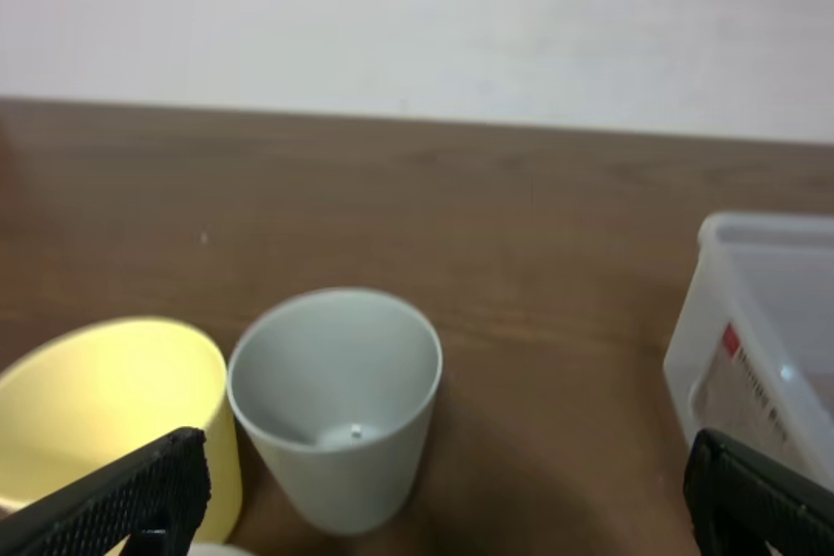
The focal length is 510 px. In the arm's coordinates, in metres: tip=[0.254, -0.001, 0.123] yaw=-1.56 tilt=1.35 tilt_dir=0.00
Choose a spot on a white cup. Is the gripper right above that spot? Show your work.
White cup: at (335, 357)
Going straight down, the gripper lands: below the image
Error right in the image ~ -0.046 m
Error up in the image ~ 0.108 m
Image right, in the arm's axes = (cos(yaw), sin(yaw)) = (cos(-1.56), sin(-1.56)) = (0.011, -1.000)
Image up, in the arm's axes = (-sin(yaw), cos(yaw)) = (1.000, 0.011)
Move = error right * image right + error up * image up = -0.046 * (0.011, -1.000) + 0.108 * (1.000, 0.011) = (0.107, 0.047) m
New position = tip + move = (0.254, -0.001) + (0.107, 0.047) = (0.361, 0.046) m
Length of the move = sqrt(0.107**2 + 0.047**2) = 0.117 m
Lined up (within 0.02 m)? 0.117 >= 0.02, so no
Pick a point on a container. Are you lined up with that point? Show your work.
Container: at (823, 294)
Going straight down, the gripper lands: below the image
Error right in the image ~ 0.210 m
Error up in the image ~ 0.155 m
Image right, in the arm's axes = (cos(yaw), sin(yaw)) = (cos(-1.56), sin(-1.56)) = (0.011, -1.000)
Image up, in the arm's axes = (-sin(yaw), cos(yaw)) = (1.000, 0.011)
Move = error right * image right + error up * image up = 0.210 * (0.011, -1.000) + 0.155 * (1.000, 0.011) = (0.157, -0.208) m
New position = tip + move = (0.254, -0.001) + (0.157, -0.208) = (0.411, -0.209) m
Length of the move = sqrt(0.157**2 + (-0.208)**2) = 0.261 m
Lined up (within 0.02 m)? 0.261 >= 0.02, so no
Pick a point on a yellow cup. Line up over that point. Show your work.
Yellow cup: at (119, 383)
Going straight down, the gripper lands: below the image
Error right in the image ~ -0.128 m
Error up in the image ~ 0.078 m
Image right, in the arm's axes = (cos(yaw), sin(yaw)) = (cos(-1.56), sin(-1.56)) = (0.011, -1.000)
Image up, in the arm's axes = (-sin(yaw), cos(yaw)) = (1.000, 0.011)
Move = error right * image right + error up * image up = -0.128 * (0.011, -1.000) + 0.078 * (1.000, 0.011) = (0.077, 0.129) m
New position = tip + move = (0.254, -0.001) + (0.077, 0.129) = (0.331, 0.128) m
Length of the move = sqrt(0.077**2 + 0.129**2) = 0.150 m
Already lined up (within 0.02 m)? 0.150 >= 0.02, so no
